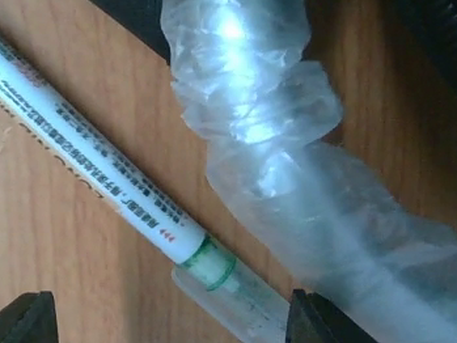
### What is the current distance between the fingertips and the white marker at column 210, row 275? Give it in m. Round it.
0.03

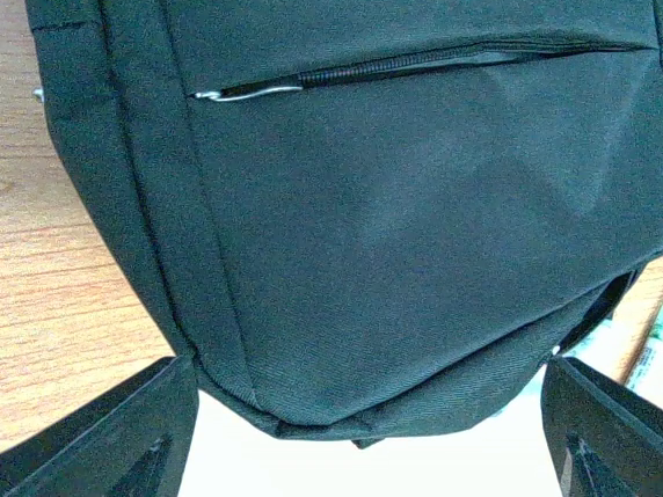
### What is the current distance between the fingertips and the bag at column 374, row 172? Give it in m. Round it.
0.08

